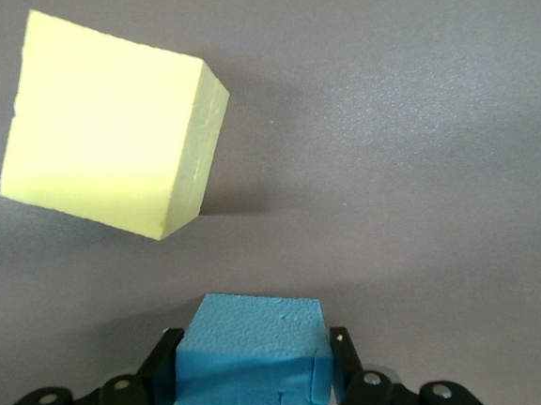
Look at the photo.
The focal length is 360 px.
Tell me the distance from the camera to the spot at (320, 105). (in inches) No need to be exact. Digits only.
7
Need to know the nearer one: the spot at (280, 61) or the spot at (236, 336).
spot at (236, 336)
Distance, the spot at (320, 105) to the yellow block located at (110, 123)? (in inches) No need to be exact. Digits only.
4
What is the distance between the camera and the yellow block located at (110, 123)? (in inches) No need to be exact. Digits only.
5
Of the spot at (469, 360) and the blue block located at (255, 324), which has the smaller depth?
blue block located at (255, 324)
